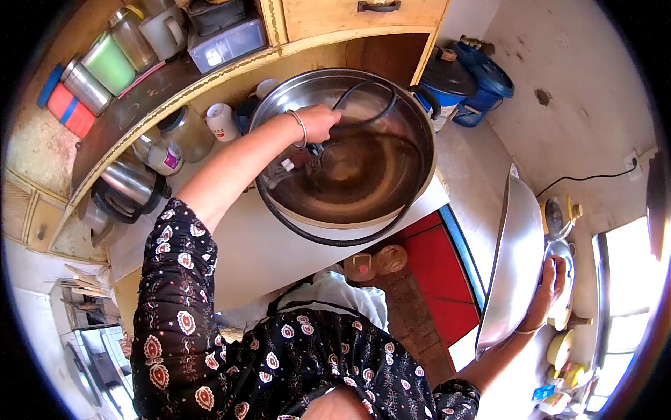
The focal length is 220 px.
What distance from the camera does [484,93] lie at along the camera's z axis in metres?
0.559

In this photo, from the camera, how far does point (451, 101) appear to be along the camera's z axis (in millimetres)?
574

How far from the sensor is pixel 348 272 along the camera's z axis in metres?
1.098

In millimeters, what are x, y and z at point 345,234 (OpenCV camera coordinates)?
(14, 34, 282)

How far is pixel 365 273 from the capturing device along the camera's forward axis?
1.010 meters

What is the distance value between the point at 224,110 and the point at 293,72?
216mm

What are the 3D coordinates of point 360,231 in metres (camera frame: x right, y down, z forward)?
(0.034, 0.030, 0.285)

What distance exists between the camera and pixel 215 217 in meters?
0.237

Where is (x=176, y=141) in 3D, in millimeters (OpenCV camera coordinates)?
(-416, -176, 435)

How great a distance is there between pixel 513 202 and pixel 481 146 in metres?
0.806

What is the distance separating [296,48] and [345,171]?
0.879 ft

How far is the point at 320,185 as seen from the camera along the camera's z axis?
1.455 ft

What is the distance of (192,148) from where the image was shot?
0.543 metres

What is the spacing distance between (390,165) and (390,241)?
90.5 cm

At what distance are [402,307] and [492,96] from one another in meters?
1.335

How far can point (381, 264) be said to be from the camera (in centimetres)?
110.8

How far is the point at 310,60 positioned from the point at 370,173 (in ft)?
1.227

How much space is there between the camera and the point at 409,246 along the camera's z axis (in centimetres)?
124.6
